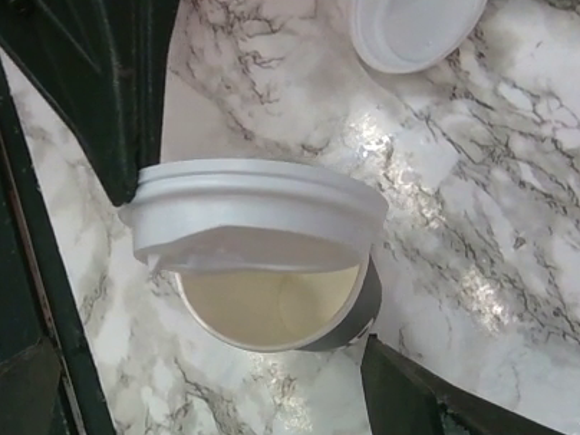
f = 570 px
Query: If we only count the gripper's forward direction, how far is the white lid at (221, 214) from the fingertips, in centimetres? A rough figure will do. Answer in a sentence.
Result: To be level with the white lid at (221, 214), the gripper must still advance 3 centimetres.
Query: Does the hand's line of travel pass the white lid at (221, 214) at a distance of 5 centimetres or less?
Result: yep
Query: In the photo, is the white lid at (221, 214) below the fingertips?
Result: Nope.
